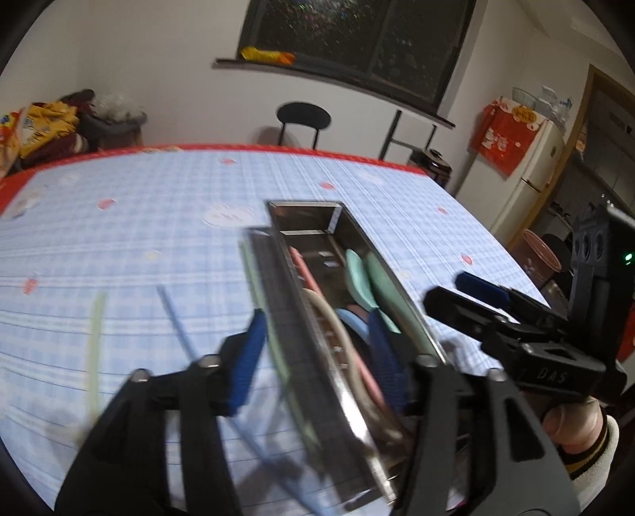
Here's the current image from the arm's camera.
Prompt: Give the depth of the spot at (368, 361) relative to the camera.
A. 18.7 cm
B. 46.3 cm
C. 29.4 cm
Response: A.

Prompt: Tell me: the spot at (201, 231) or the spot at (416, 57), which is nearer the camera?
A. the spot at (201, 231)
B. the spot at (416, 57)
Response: A.

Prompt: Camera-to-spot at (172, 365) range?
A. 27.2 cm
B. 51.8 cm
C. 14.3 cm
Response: C.

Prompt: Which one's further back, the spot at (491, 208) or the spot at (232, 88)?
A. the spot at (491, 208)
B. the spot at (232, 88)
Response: A.

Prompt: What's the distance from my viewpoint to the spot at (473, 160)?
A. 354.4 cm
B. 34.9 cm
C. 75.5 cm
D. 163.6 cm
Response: D.

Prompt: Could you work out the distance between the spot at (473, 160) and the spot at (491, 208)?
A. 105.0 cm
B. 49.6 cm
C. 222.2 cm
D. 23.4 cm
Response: B.

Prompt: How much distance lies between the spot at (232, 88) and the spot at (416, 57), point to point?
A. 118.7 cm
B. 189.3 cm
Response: A.

